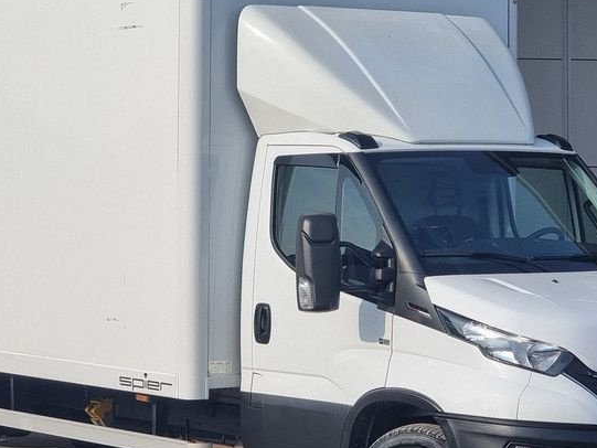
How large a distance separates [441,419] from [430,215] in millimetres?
1196

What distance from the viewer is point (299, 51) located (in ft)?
29.6

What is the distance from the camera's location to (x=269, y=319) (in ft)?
29.9

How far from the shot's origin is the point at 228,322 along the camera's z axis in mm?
9270

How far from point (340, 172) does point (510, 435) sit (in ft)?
6.00

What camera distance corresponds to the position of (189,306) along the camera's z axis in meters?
9.10

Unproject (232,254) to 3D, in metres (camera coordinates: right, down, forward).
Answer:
(-0.39, 0.18, 9.27)

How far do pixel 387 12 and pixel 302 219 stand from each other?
179 centimetres

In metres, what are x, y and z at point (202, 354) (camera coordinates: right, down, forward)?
(-0.56, 0.76, 9.15)

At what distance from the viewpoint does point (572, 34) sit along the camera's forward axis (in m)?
16.8

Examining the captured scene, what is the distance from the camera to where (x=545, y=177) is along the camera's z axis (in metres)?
9.38

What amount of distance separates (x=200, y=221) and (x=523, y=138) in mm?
2069

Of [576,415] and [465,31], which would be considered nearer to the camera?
[576,415]

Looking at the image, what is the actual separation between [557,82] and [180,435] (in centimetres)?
826

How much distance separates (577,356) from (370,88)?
202cm

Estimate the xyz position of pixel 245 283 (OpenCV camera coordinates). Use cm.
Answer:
(-31, 35, 924)

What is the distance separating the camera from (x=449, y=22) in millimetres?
9875

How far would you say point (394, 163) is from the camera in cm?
893

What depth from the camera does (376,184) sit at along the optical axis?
346 inches
